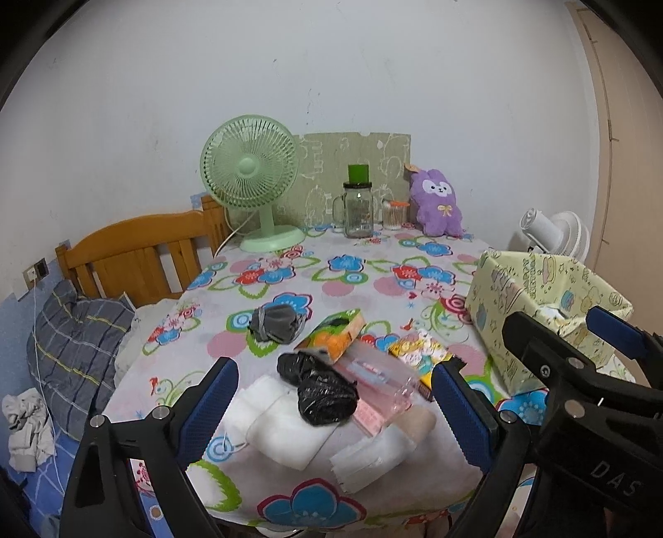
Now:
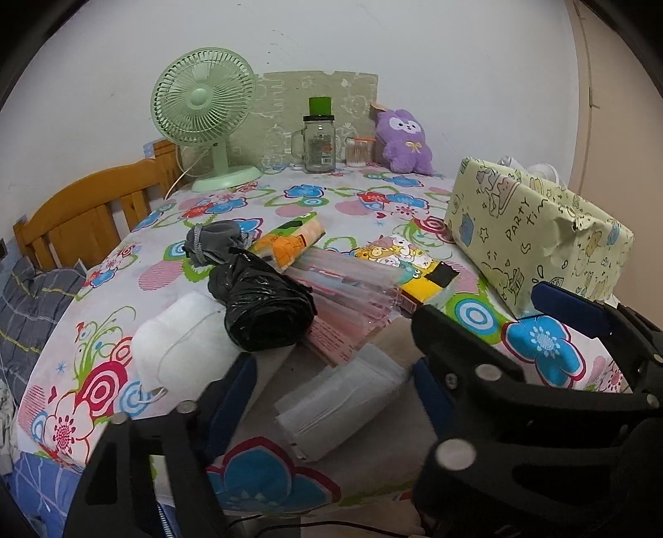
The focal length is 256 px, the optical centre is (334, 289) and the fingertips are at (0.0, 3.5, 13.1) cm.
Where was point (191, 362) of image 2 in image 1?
[272, 430]
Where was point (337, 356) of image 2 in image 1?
[372, 428]
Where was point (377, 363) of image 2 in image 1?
[398, 439]
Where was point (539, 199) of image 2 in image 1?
[534, 309]
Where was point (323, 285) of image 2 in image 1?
[364, 378]
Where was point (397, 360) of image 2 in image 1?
[411, 437]
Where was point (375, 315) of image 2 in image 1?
[399, 401]
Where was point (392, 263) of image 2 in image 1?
[415, 359]
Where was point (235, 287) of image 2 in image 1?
[304, 382]
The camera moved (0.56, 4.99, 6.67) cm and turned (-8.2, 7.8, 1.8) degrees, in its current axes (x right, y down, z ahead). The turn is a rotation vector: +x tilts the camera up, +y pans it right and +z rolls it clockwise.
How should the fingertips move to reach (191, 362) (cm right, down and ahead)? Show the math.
Same point in image 1: (272, 430)
Lens distortion: too large to triangulate
Depth ≈ 11.5 cm
Right of the camera ≈ -7.5 cm
Down from the camera ≈ 3.8 cm
Offset = (right, down, depth) - fingertips = (-7.5, 3.8, 11.5) - (0.0, 3.5, 13.1) = (-7.5, 0.3, -1.6) cm
Between the fingers? no
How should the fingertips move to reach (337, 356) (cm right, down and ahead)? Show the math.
Same point in image 1: (372, 428)
Lens distortion: too large to triangulate
Depth ≈ 14.1 cm
Right of the camera = (x - centre x) * depth / focal length = (337 - 334) * 14.1 / 256 = 0.2 cm
Down from the camera = (y - centre y) * depth / focal length = (356 - 289) * 14.1 / 256 = 3.7 cm
Offset = (right, down, depth) - fingertips = (0.2, 3.7, 14.1) - (0.0, 3.5, 13.1) = (0.2, 0.2, 1.0) cm
Between the fingers? maybe
